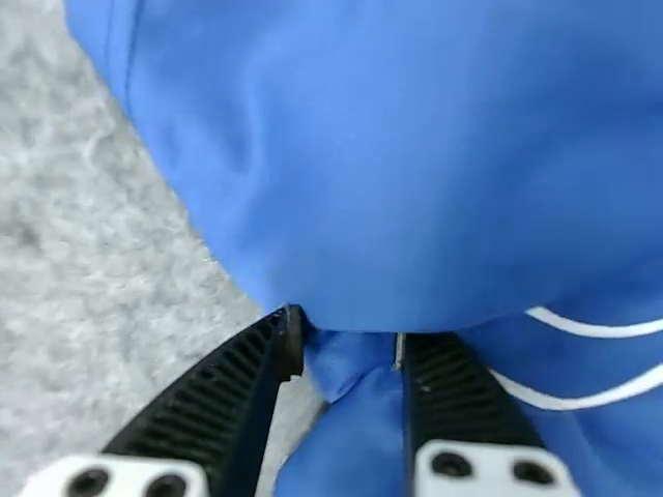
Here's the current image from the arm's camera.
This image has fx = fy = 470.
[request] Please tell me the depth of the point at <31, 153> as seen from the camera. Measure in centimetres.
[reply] 12.9
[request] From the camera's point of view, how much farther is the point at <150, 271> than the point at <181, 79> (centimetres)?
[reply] 2.9
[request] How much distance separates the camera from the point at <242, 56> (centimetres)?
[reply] 11.2
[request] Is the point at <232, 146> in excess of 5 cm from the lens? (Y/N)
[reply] Y.
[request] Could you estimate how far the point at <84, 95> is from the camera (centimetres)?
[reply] 12.6
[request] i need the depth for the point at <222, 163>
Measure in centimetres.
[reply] 12.0
